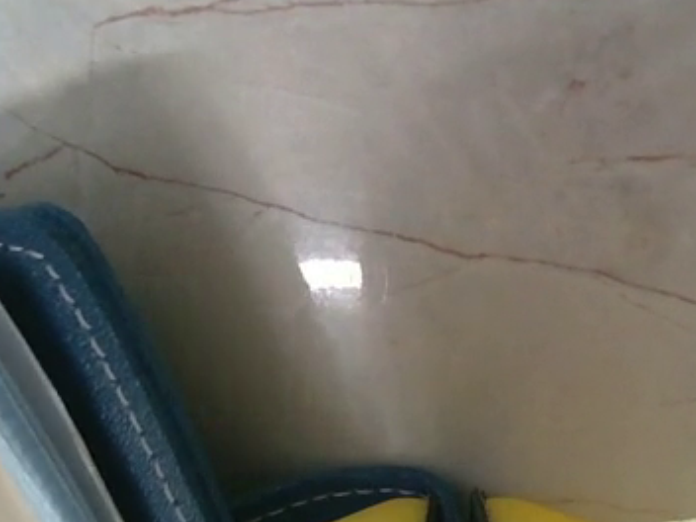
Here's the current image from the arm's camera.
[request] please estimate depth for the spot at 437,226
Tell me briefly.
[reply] Depth: 76 mm.
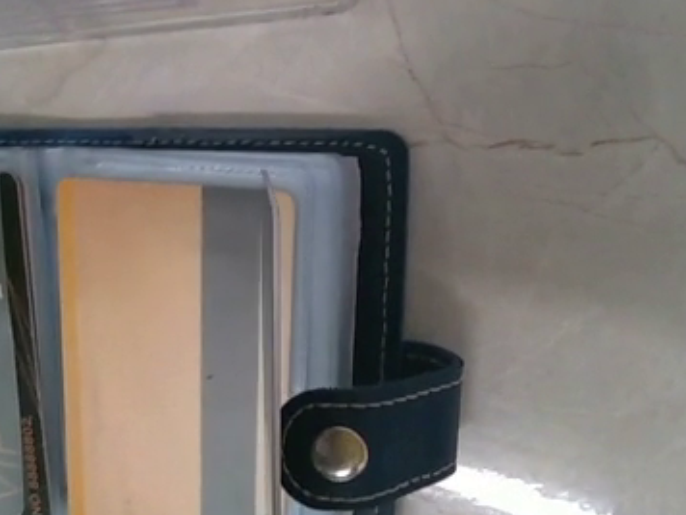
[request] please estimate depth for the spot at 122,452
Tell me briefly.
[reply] Depth: 163 mm.
